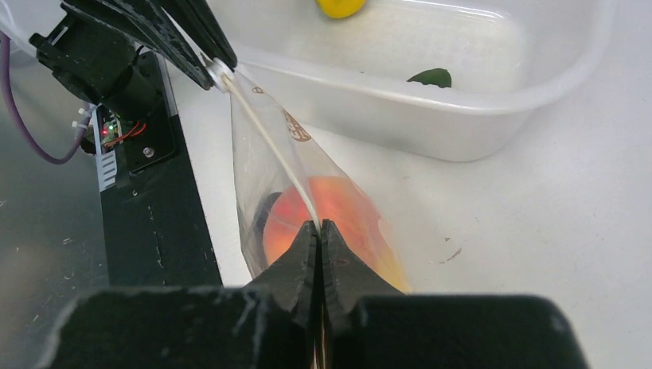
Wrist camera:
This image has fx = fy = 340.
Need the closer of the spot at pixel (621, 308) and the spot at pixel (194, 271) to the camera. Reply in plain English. Out of the spot at pixel (621, 308) and the spot at pixel (194, 271), closest to the camera is the spot at pixel (621, 308).
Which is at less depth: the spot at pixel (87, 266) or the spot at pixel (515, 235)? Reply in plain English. Out of the spot at pixel (87, 266) and the spot at pixel (515, 235), closest to the camera is the spot at pixel (515, 235).
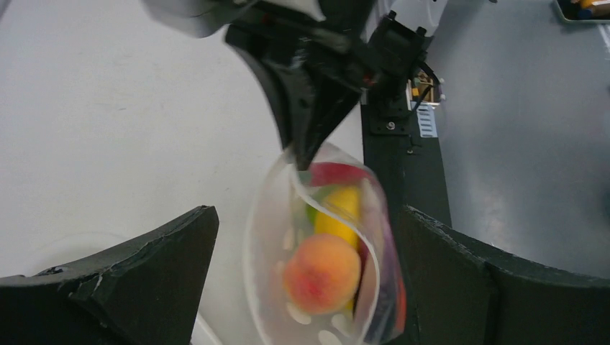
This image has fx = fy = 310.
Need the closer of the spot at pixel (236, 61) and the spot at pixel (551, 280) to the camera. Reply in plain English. Out of the spot at pixel (236, 61) and the spot at pixel (551, 280), closest to the camera is the spot at pixel (551, 280).
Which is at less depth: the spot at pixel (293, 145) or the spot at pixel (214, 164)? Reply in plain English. Out of the spot at pixel (293, 145) and the spot at pixel (214, 164), closest to the camera is the spot at pixel (293, 145).
